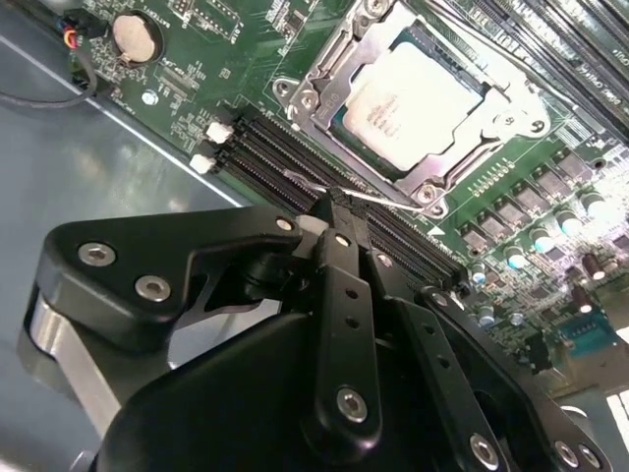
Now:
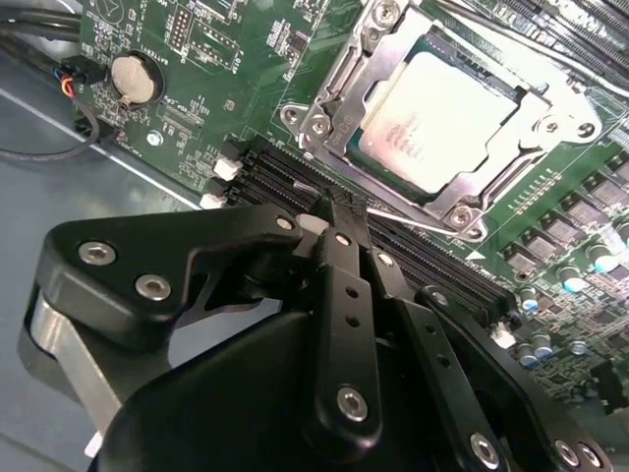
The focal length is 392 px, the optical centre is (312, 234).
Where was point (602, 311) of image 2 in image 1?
[539, 287]
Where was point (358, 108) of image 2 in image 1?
[344, 87]
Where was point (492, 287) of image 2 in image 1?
[449, 261]
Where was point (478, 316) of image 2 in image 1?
[434, 285]
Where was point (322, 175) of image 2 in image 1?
[306, 147]
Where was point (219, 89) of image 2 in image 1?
[217, 57]
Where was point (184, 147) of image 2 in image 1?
[177, 109]
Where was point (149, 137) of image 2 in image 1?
[145, 96]
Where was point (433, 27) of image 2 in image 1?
[417, 21]
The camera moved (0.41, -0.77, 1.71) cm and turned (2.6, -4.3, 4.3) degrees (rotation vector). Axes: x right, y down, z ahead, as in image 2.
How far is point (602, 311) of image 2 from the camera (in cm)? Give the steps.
Match in image 1: (539, 287)
Lens distortion: small
Without the rotation = (539, 287) rotated by (-2.6, 4.3, -4.3) degrees = (586, 289)
Parallax in y = 289 − 311 = -22 px
Pixels from centre = 289 − 234 = 55 px
Depth = (focal length × move down − pixels from centre × move ahead) ÷ parallax = (392 × (-0.77) − 55 × 1.71) ÷ (-22) = (-301.84 − 94.05) ÷ (-22) = -395.89 ÷ (-22) = 18.0 cm
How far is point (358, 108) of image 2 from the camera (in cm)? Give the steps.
Match in image 1: (344, 87)
Lens distortion: small
Without the rotation = (344, 87) rotated by (-2.6, 4.3, -4.3) degrees = (363, 103)
Parallax in x = 363 − 358 = 5 px, too small to triangulate
Depth by eye ≈ 14.7 cm
